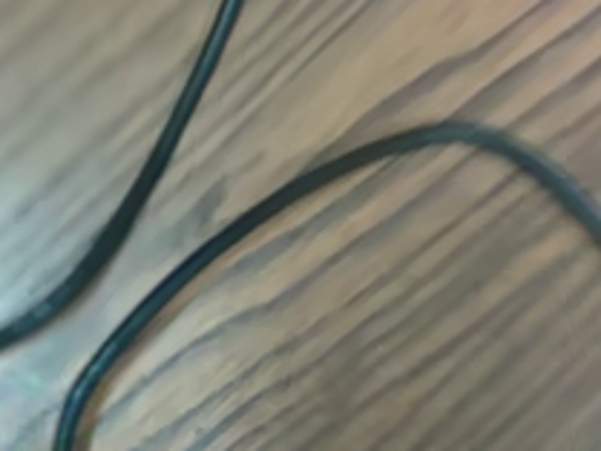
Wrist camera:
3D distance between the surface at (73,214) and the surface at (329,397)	3.0 inches
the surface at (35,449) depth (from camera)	8.5 inches
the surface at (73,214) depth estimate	8.9 inches
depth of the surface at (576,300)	9.5 inches
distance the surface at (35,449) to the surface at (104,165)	2.8 inches
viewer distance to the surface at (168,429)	8.7 inches
